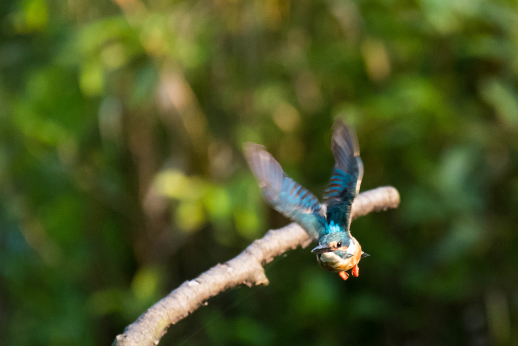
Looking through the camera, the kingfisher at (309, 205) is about 27.4 inches away.
